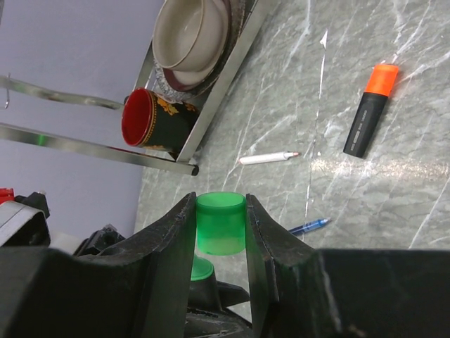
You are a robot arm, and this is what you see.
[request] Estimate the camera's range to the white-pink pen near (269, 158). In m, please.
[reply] 0.417 m
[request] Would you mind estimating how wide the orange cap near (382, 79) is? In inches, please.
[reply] 1.0 in
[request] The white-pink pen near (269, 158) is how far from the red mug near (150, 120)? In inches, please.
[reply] 8.0 in
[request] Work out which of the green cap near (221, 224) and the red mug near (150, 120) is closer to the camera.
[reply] The green cap
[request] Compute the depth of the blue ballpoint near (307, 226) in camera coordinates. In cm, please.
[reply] 35.3 cm
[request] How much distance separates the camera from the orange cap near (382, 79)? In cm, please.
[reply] 30.2 cm
